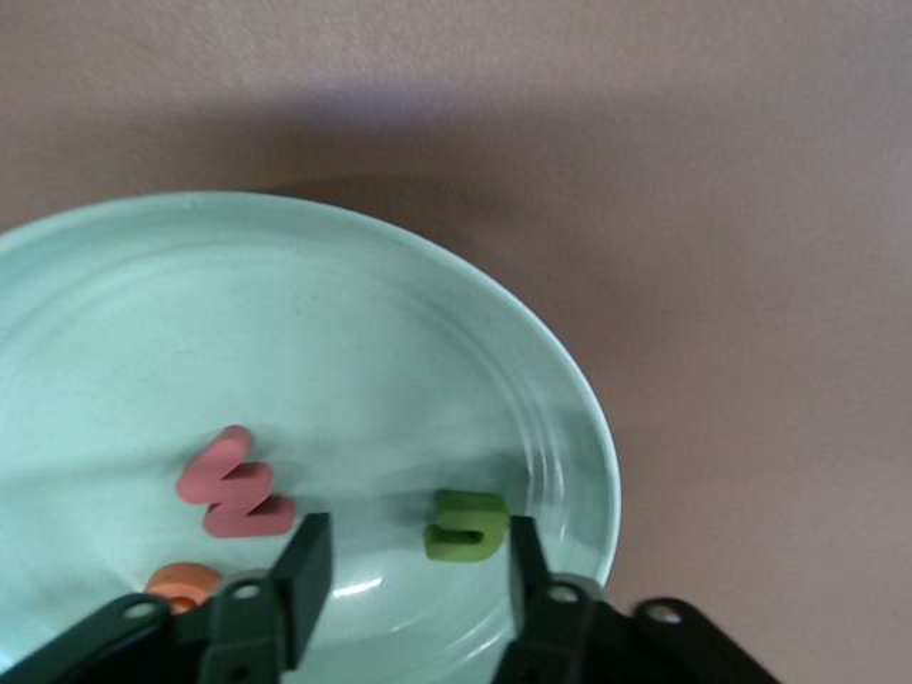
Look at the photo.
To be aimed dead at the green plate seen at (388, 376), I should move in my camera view up.
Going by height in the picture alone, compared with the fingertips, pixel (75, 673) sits lower.
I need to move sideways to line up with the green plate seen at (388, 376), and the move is 1 centimeter left.
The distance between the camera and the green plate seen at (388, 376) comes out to 15 centimeters.
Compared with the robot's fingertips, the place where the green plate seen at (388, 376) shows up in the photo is higher.
